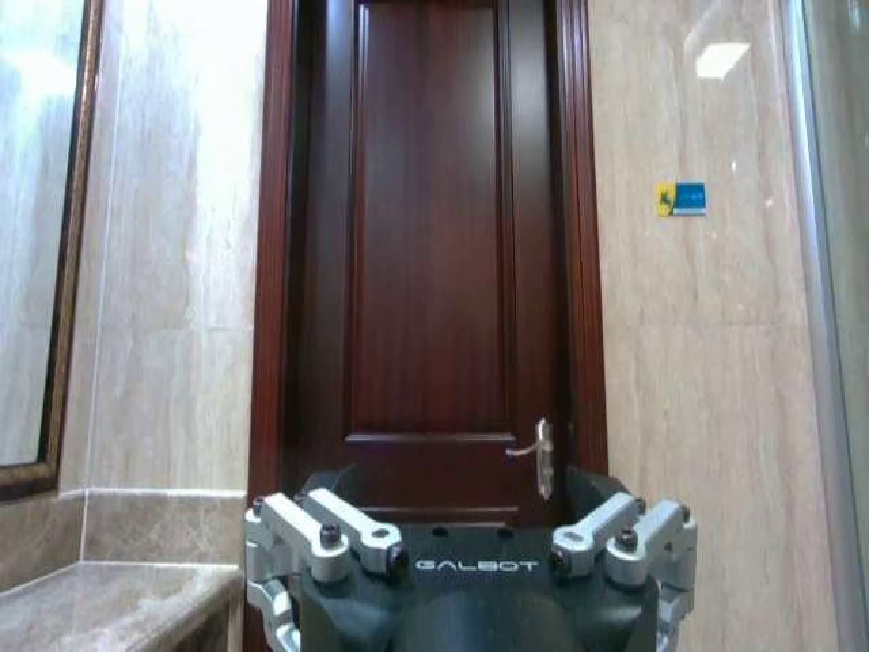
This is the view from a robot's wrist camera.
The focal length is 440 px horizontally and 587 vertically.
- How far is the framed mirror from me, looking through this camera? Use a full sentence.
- The camera is separated from the framed mirror by 1.157 m.
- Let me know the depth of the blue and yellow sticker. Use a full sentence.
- The distance between the lens and the blue and yellow sticker is 1.124 m.
